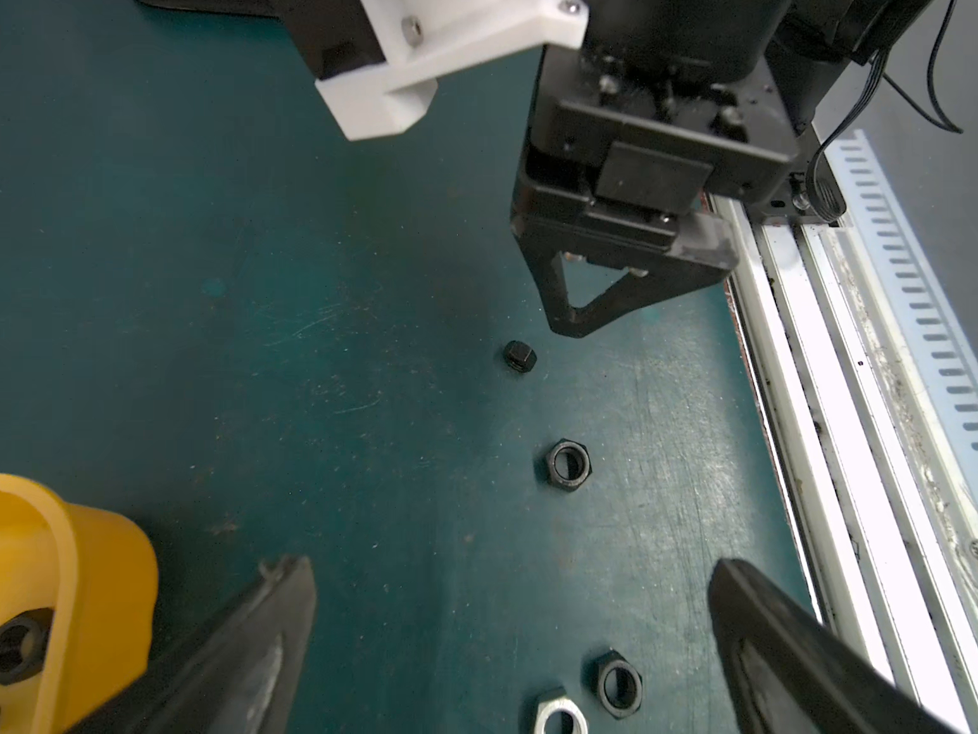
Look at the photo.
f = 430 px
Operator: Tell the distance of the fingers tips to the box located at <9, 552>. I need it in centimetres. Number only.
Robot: 27.6
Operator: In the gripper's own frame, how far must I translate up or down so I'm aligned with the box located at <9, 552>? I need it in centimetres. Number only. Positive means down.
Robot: 9.3
